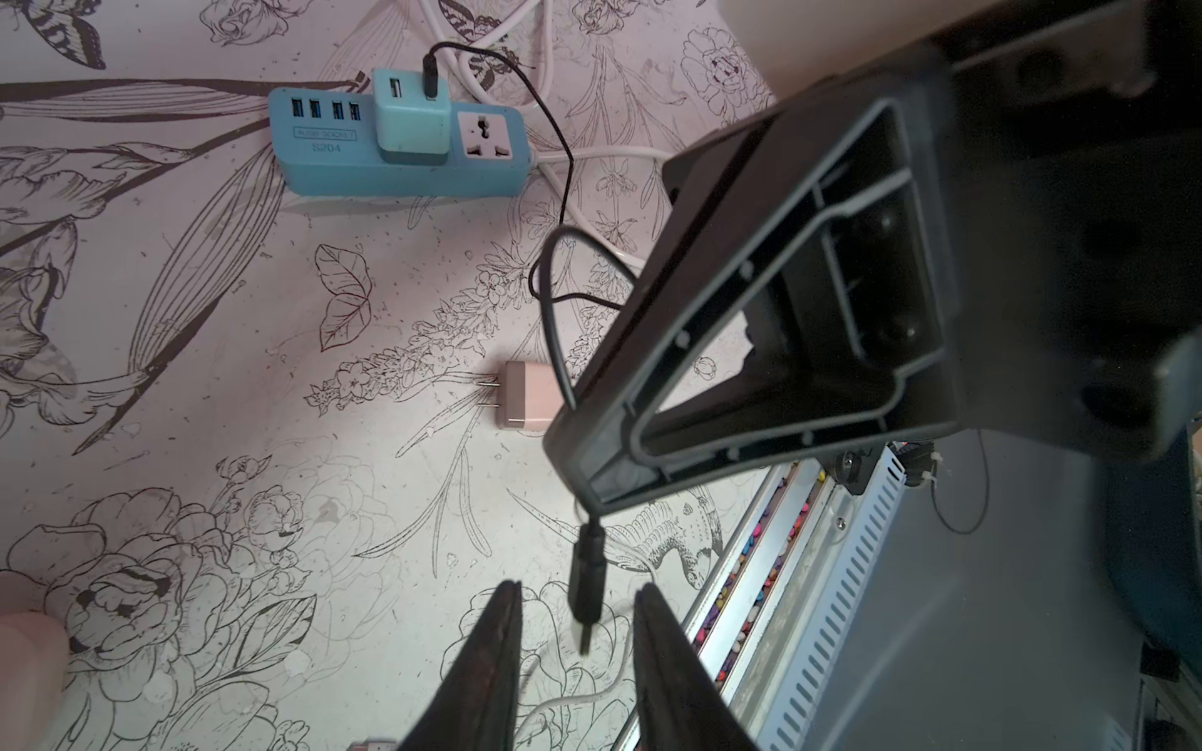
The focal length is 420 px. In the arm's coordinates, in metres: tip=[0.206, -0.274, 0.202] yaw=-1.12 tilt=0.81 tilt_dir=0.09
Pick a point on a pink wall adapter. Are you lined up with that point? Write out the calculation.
Pink wall adapter: at (528, 403)
Where the gripper would land if lowered vertically: (474, 536)
Error right in the picture ≈ 0.025 m
Error up in the picture ≈ 0.076 m
Picture right, in the arm's axes = (cos(yaw), sin(yaw)) = (cos(-1.12), sin(-1.12)) = (0.436, -0.900)
Picture up, in the arm's axes = (-sin(yaw), cos(yaw)) = (0.900, 0.436)
Move = error right * picture right + error up * picture up = 0.025 * (0.436, -0.900) + 0.076 * (0.900, 0.436) = (0.079, 0.011) m
New position = tip + move = (0.206, -0.274) + (0.079, 0.011) = (0.285, -0.263) m
Distance to move = sqrt(0.079^2 + 0.011^2) = 0.080 m
Lined up (within 0.02 m)? 0.080 >= 0.02, so no
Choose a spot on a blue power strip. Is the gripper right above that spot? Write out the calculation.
Blue power strip: at (325, 162)
Where the gripper would land if lowered vertically: (474, 536)
Error right in the picture ≈ -0.106 m
Error up in the picture ≈ 0.203 m
Picture right, in the arm's axes = (cos(yaw), sin(yaw)) = (cos(-1.12), sin(-1.12)) = (0.436, -0.900)
Picture up, in the arm's axes = (-sin(yaw), cos(yaw)) = (0.900, 0.436)
Move = error right * picture right + error up * picture up = -0.106 * (0.436, -0.900) + 0.203 * (0.900, 0.436) = (0.136, 0.184) m
New position = tip + move = (0.206, -0.274) + (0.136, 0.184) = (0.342, -0.090) m
Distance to move = sqrt(0.136^2 + 0.184^2) = 0.229 m
Lined up (within 0.02 m)? 0.229 >= 0.02, so no
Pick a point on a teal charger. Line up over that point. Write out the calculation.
Teal charger: at (413, 123)
Where the gripper would land if lowered vertically: (474, 536)
Error right in the picture ≈ -0.058 m
Error up in the picture ≈ 0.213 m
Picture right, in the arm's axes = (cos(yaw), sin(yaw)) = (cos(-1.12), sin(-1.12)) = (0.436, -0.900)
Picture up, in the arm's axes = (-sin(yaw), cos(yaw)) = (0.900, 0.436)
Move = error right * picture right + error up * picture up = -0.058 * (0.436, -0.900) + 0.213 * (0.900, 0.436) = (0.166, 0.145) m
New position = tip + move = (0.206, -0.274) + (0.166, 0.145) = (0.372, -0.129) m
Distance to move = sqrt(0.166^2 + 0.145^2) = 0.220 m
Lined up before the move (within 0.02 m)? 0.220 >= 0.02, so no
